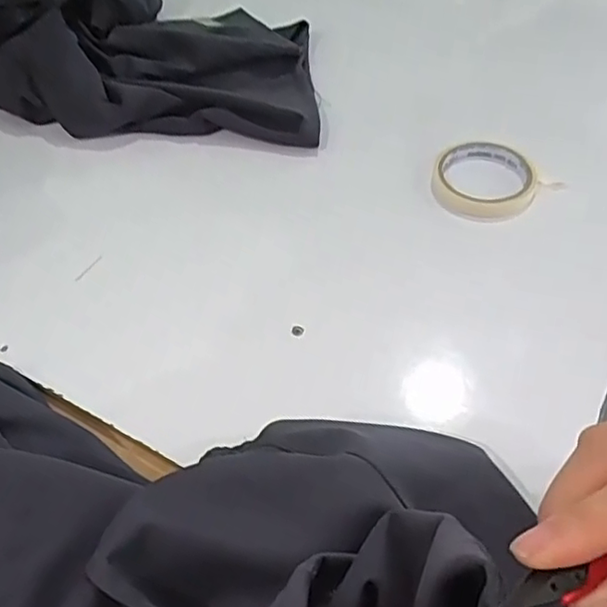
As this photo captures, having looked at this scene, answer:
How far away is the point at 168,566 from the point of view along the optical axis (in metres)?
0.30

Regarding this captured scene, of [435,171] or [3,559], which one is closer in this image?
[3,559]

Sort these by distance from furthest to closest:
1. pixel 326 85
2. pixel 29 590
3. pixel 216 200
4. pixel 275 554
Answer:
pixel 326 85, pixel 216 200, pixel 29 590, pixel 275 554

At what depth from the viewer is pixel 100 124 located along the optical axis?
64.8 centimetres

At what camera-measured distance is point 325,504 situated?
1.022 feet

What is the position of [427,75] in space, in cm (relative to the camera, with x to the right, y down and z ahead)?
(25.5, -47.0, 131.3)

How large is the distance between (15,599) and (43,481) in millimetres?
63

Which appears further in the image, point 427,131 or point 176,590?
point 427,131

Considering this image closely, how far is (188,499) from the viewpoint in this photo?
313mm

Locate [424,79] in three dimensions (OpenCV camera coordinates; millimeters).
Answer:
(251, -467, 1326)

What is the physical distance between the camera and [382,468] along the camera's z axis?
32.6 cm

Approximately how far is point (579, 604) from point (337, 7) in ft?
3.99

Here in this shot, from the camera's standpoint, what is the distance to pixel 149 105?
645mm

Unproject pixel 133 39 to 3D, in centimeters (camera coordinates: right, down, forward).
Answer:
(-19.0, -29.6, 71.5)

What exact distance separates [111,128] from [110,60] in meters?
0.12

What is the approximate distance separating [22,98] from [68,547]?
0.49m

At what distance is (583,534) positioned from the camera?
0.18m

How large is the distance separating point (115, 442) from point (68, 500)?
7.3cm

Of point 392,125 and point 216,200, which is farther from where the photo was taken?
point 392,125

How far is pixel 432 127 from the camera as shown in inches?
58.00

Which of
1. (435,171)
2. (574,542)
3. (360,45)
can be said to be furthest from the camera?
(360,45)

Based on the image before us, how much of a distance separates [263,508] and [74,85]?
1.707ft

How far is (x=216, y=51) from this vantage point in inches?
28.14
